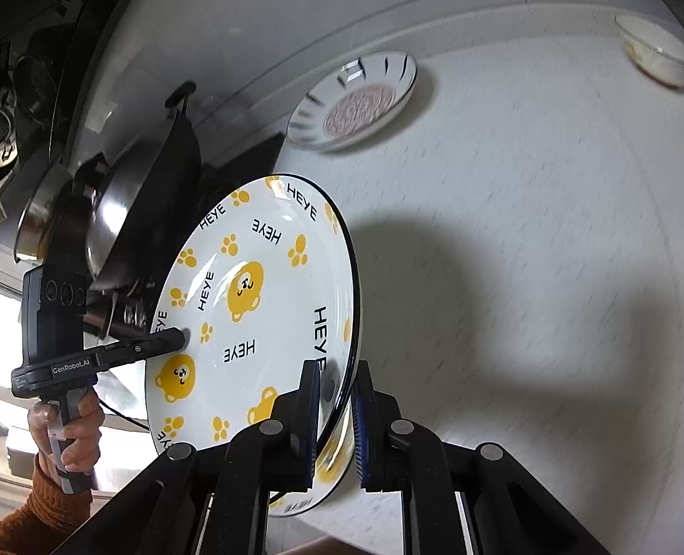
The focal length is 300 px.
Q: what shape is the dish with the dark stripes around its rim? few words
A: Round and shallow
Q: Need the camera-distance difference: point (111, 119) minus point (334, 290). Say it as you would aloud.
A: Three hundred twelve millimetres
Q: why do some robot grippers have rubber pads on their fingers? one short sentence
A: Rubber adds friction, so objects are less likely to slip.
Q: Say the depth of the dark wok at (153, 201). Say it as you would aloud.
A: Two hundred ninety-eight millimetres
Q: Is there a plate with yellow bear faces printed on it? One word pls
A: Yes
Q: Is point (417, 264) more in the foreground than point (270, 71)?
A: Yes
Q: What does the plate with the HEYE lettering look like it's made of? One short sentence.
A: It looks like glazed ceramic.
